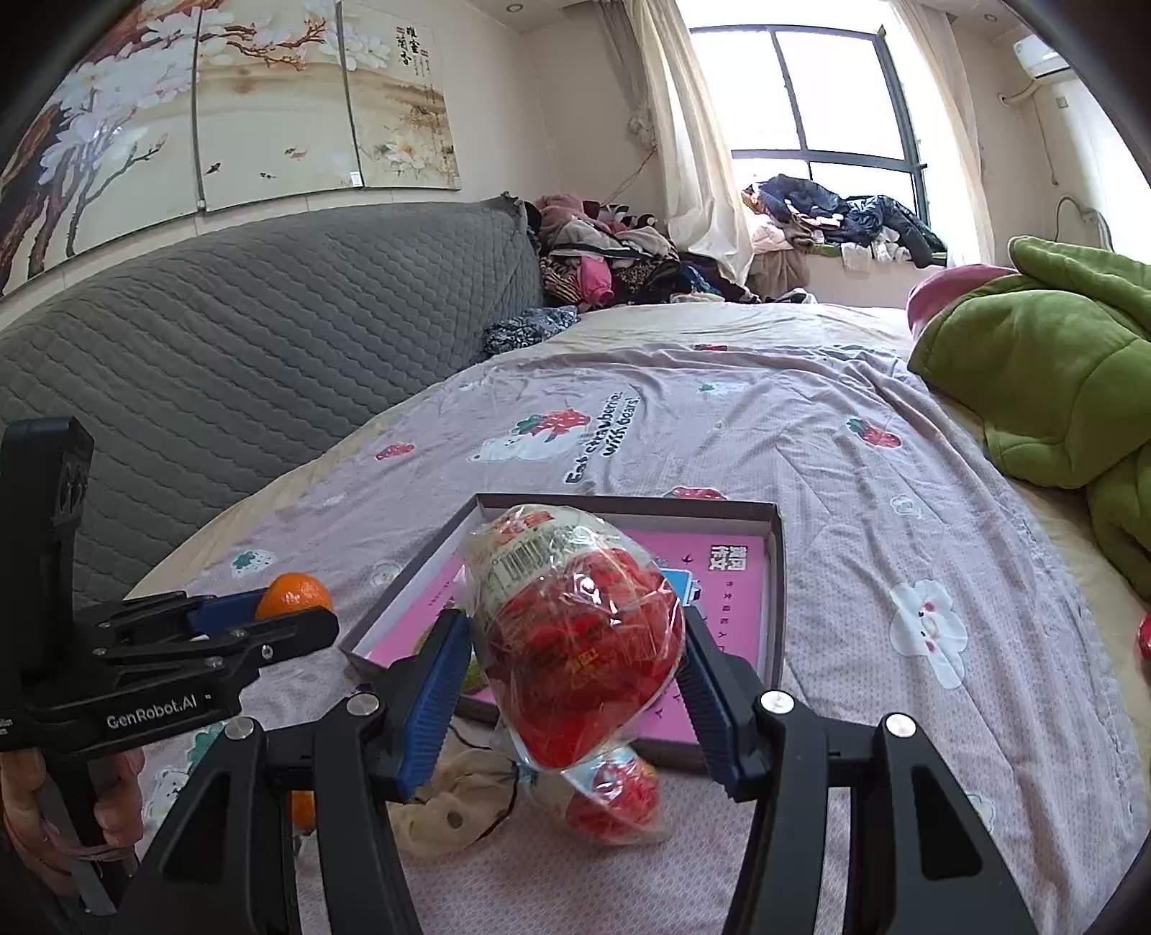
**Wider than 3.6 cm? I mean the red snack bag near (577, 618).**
Yes.

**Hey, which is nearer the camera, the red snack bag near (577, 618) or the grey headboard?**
The red snack bag.

